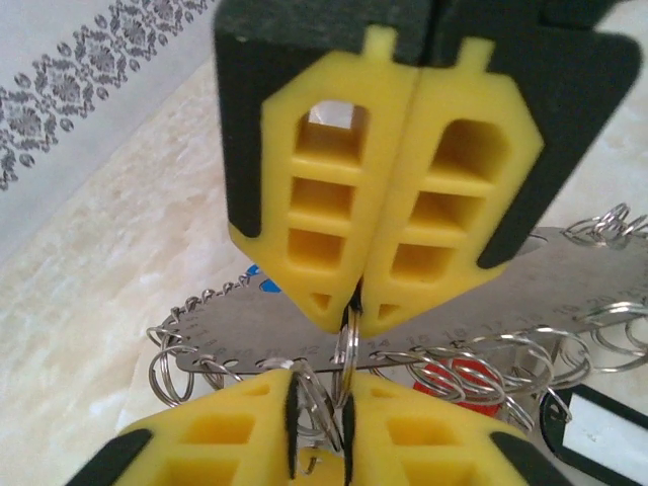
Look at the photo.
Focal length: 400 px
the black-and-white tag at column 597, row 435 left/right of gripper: Right
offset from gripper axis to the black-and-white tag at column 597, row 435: Right: 8.5 centimetres / down: 3.3 centimetres
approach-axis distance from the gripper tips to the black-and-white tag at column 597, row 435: 1.4 centimetres
